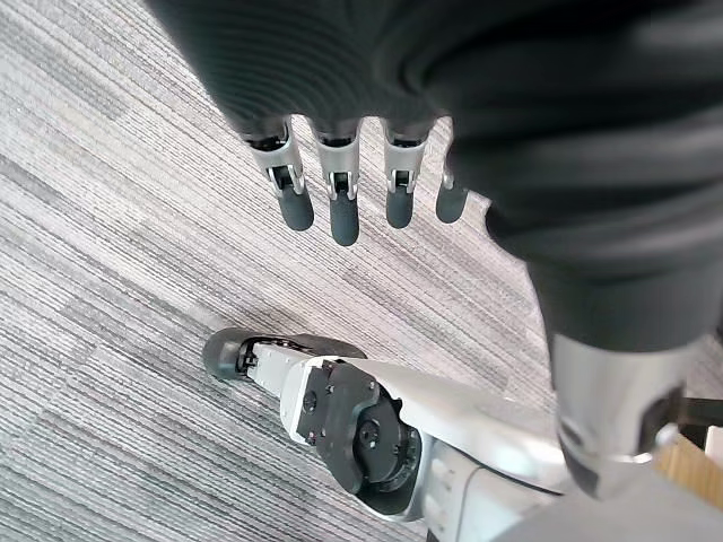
The camera sees the surface at (665,181) at a depth of 4.2 centimetres.
The camera sees the surface at (351,247) at a depth of 50.6 centimetres.
The camera sees the surface at (348,251) at a depth of 50.3 centimetres.
The camera sees the surface at (384,277) at a depth of 51.2 centimetres.
The camera sees the surface at (327,87) at a depth of 6.7 centimetres.
The camera sees the surface at (341,209) at a depth of 16.7 centimetres.
